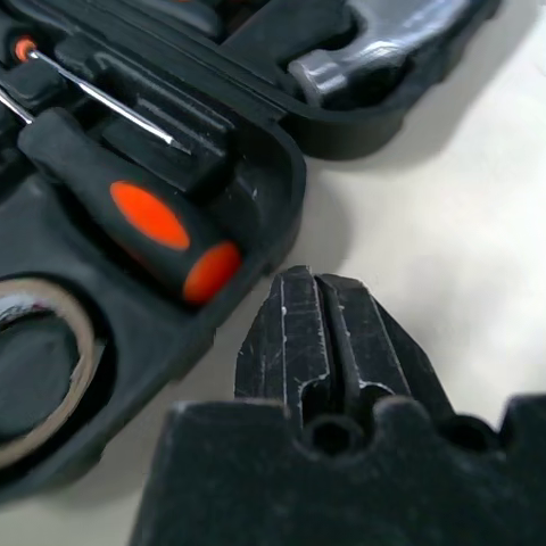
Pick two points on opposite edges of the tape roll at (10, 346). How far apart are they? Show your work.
Real size ~ 5.0 cm
Edge pixels: (10, 281), (10, 464)
Apparent size = 464 - 281 = 183 px
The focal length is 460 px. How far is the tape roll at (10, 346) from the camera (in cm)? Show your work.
Depth = focal length * real size / apparent size = 460 * 5.0 / 183 = 12.6 cm
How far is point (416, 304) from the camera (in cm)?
13.3
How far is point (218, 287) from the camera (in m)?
0.131
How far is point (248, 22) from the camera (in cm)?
16.9
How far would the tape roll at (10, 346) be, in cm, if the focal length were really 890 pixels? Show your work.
Depth = focal length * real size / apparent size = 890 * 5.0 / 183 = 24.3 cm
